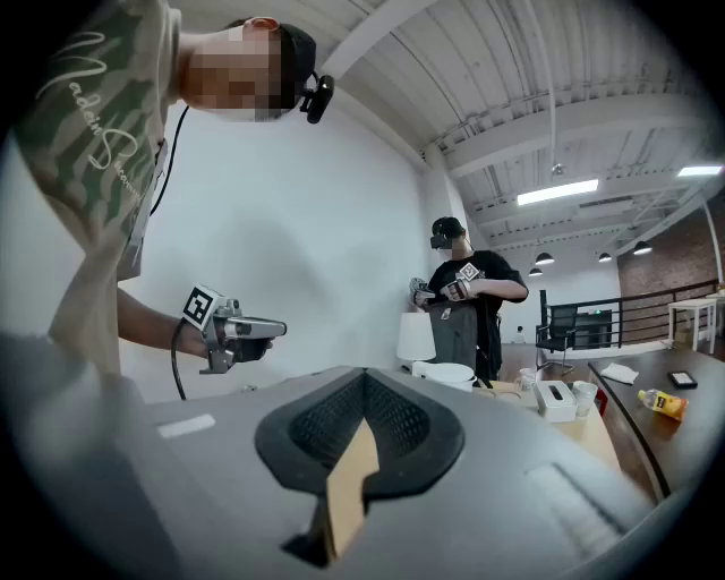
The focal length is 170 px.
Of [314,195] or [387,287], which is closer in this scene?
[314,195]

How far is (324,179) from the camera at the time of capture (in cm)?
79.6

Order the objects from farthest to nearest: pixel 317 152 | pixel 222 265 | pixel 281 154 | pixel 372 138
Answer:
pixel 372 138 > pixel 317 152 > pixel 281 154 > pixel 222 265

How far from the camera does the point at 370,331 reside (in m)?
0.899

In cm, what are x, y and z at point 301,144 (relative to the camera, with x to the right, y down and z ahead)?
(-32.9, -75.6, 71.7)

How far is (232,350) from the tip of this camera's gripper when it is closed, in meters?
0.291

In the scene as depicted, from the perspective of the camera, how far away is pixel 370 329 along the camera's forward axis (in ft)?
2.955

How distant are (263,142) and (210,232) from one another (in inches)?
19.98

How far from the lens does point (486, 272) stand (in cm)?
81.1

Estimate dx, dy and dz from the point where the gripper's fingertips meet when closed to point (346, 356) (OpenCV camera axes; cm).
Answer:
(-7.9, 27.2, 66.6)

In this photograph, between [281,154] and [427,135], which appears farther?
[427,135]

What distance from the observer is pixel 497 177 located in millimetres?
2005

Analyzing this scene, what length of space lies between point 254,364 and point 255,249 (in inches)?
16.12

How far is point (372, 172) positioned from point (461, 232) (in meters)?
0.728

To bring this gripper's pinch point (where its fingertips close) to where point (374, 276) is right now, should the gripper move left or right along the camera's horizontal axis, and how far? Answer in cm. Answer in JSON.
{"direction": "right", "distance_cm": 6.4}

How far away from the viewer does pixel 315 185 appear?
29.77 inches

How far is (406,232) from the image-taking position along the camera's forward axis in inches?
49.29

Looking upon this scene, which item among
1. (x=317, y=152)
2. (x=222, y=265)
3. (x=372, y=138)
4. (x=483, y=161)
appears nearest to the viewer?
(x=222, y=265)

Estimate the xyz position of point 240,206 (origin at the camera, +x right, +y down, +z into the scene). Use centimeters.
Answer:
(-46.4, -30.4, 52.6)

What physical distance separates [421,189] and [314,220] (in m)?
1.401

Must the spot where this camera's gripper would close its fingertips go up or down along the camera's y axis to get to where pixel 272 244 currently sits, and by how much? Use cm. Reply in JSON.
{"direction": "up", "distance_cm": 22.1}

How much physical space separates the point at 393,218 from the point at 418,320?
32.52 inches

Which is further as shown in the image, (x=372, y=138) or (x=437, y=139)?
(x=437, y=139)

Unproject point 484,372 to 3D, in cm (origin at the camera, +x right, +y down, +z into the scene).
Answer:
(64.5, 45.6, 75.5)

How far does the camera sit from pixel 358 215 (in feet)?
3.058

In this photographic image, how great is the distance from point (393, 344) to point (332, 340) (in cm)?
44.0

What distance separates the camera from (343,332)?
2.567 ft
